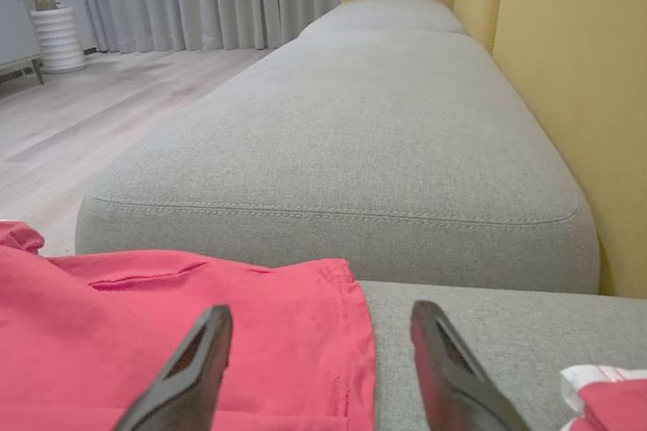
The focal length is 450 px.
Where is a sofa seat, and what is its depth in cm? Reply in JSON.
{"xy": [364, 154], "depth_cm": 45.8}
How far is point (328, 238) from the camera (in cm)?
41.5
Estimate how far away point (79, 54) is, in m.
2.817
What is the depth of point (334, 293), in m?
0.247
